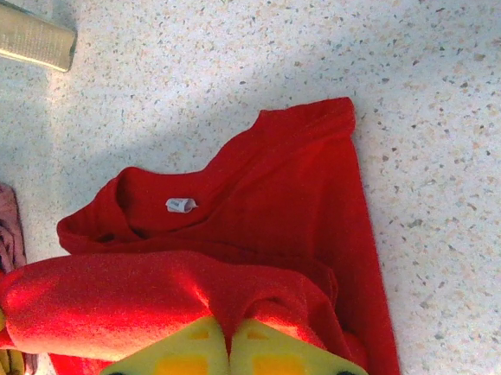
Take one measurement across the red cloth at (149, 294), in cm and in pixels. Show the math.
True size ≈ 22.7 cm
Opposite edges: (8, 320), (376, 254)
Apparent size = √((376 − 8)² + (320 − 254)²) = 374 px
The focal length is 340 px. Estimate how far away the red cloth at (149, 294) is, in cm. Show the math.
Distance = focal length × true size / apparent size = 340 × 22.7 / 374 = 20.6 cm
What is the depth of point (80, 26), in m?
0.322
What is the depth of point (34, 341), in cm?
20.5
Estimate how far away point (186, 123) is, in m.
0.259
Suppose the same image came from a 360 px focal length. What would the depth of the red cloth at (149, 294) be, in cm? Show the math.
Distance = focal length × true size / apparent size = 360 × 22.7 / 374 = 21.9 cm
